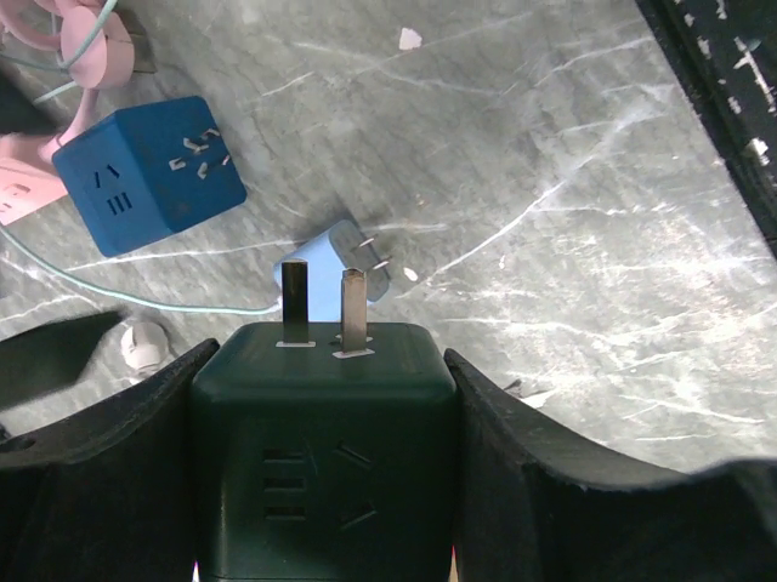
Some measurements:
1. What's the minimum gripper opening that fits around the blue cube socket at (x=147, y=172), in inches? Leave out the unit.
3.2
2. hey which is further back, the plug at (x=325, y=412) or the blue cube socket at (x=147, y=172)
blue cube socket
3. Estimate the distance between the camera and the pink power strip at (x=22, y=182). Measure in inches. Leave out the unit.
12.6
